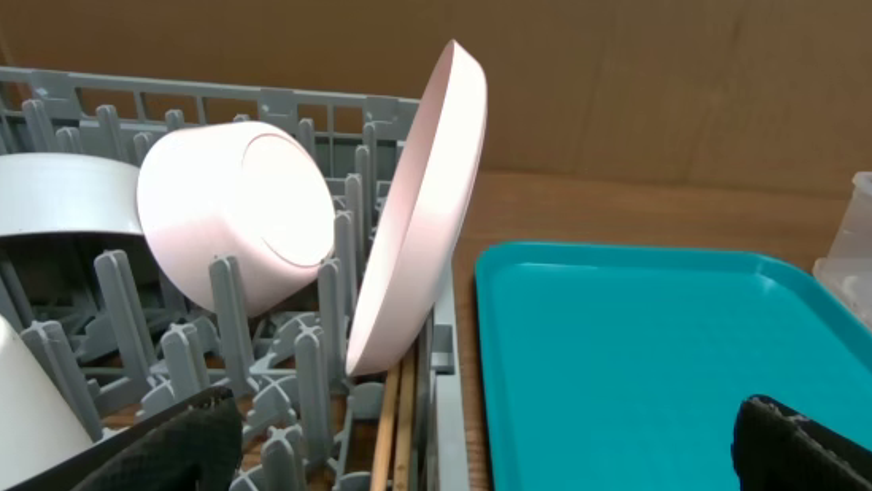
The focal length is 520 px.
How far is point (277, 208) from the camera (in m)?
0.29
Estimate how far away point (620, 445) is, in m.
0.29
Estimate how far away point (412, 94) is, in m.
0.56
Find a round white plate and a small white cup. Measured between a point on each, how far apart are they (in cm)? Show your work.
Round white plate: at (434, 175), depth ~ 20.0 cm
Small white cup: at (232, 194), depth ~ 26.2 cm
Gap across the image ~ 11.0 cm
Depth gap = 26.2 - 20.0 = 6.2 cm
Total distance = sqrt(gap across the image**2 + depth gap**2) = sqrt(11.0**2 + 6.2**2) = 12.6 cm
